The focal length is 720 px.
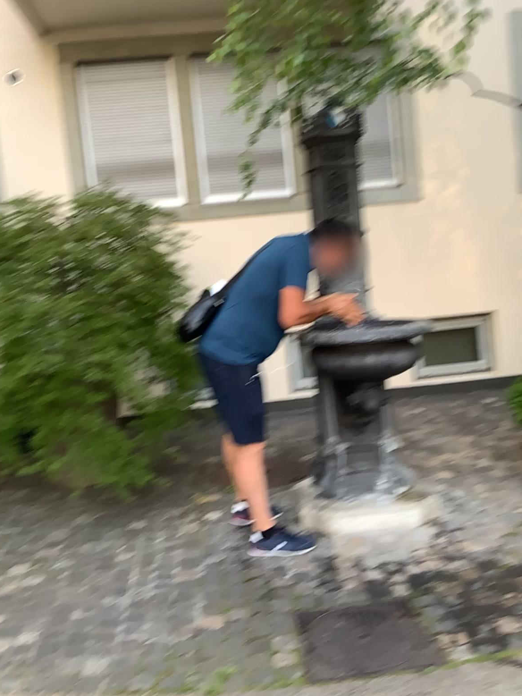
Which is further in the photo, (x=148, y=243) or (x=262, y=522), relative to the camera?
(x=148, y=243)

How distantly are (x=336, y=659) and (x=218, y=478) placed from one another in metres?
2.09

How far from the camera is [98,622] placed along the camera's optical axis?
292 centimetres

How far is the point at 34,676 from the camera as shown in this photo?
2.60 meters

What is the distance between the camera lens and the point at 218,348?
3.24 meters

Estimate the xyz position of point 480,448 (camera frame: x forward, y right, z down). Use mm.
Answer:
(4564, 1385, 634)

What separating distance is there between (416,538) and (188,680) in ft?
4.50

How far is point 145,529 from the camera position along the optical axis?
3848 mm

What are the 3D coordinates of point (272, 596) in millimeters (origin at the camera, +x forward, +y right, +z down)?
(3029, 48, 1036)

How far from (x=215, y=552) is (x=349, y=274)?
1511 millimetres

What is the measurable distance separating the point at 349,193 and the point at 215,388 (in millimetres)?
1212

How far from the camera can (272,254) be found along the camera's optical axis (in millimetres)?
3143

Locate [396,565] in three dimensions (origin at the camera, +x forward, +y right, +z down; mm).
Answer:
(3181, 594, 955)

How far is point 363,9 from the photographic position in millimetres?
2900

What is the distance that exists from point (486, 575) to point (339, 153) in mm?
2084

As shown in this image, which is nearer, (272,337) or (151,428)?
(272,337)

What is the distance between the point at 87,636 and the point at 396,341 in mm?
1765

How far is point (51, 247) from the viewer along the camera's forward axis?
13.0 ft

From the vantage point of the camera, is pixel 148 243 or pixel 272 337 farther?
pixel 148 243

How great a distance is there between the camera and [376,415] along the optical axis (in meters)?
3.62

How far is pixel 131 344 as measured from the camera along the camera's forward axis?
4.15 meters
